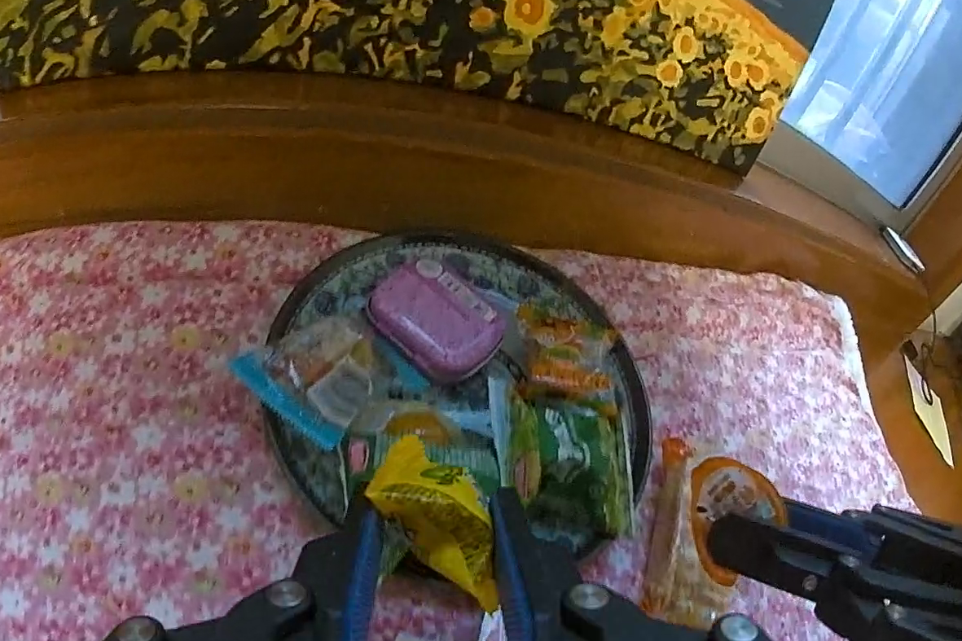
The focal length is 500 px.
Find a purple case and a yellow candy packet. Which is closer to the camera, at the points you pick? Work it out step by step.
Purple case: pixel (434, 320), depth ≈ 21.8 cm
Yellow candy packet: pixel (430, 511), depth ≈ 10.9 cm
Compare the depths: 10.9 < 21.8
Closer to the camera: yellow candy packet
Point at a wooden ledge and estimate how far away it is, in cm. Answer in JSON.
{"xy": [369, 141], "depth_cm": 20.4}
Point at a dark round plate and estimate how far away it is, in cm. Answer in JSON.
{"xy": [621, 357], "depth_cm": 24.0}
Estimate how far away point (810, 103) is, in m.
0.459
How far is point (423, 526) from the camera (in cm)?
11.0
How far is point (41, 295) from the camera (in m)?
0.177
